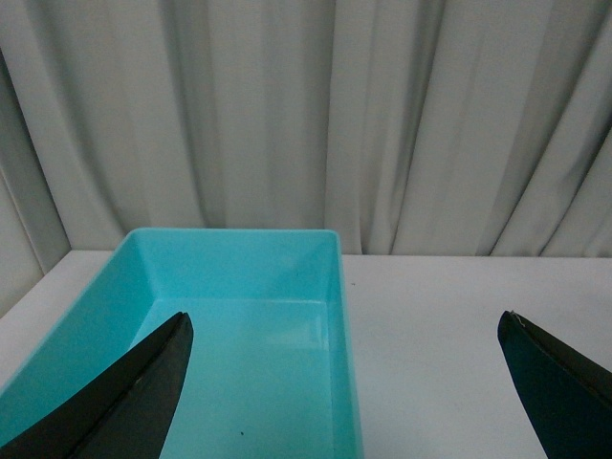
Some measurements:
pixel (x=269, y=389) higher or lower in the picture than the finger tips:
lower
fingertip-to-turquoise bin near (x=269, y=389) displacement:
left by 4.5 centimeters, down by 25.1 centimeters, forward by 17.2 centimeters
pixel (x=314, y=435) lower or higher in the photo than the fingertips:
lower
